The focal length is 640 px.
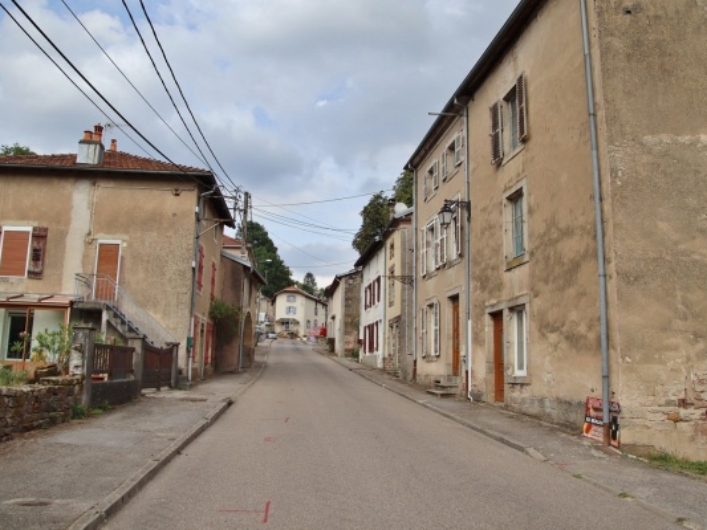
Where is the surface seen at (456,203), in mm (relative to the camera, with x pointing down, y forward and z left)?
(-1718, 17965, -2881)

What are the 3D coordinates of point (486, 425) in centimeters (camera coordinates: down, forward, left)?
(304, 1215, -250)

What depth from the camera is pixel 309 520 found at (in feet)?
18.4

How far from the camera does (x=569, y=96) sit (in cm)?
1202

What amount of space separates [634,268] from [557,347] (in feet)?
8.08

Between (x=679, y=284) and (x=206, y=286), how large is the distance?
19.1 metres

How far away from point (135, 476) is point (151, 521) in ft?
5.16

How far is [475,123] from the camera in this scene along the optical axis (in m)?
17.6

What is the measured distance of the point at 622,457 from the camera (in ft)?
30.7

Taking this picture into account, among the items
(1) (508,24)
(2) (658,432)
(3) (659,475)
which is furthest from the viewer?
(1) (508,24)

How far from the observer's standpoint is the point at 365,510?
235 inches

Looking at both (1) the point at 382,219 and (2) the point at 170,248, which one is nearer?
(2) the point at 170,248

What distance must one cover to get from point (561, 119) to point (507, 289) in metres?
4.21

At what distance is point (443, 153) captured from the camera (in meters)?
21.0

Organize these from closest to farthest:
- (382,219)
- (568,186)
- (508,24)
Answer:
1. (568,186)
2. (508,24)
3. (382,219)

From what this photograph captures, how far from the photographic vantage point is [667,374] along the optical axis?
10.0 meters

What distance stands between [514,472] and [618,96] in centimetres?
661

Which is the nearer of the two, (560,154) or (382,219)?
(560,154)

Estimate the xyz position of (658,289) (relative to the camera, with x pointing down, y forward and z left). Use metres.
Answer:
(0.39, 10.26, -4.84)

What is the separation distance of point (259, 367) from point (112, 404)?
68.4 feet

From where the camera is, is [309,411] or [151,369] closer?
[309,411]

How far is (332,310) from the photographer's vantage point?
64358mm

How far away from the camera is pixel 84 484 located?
662 centimetres
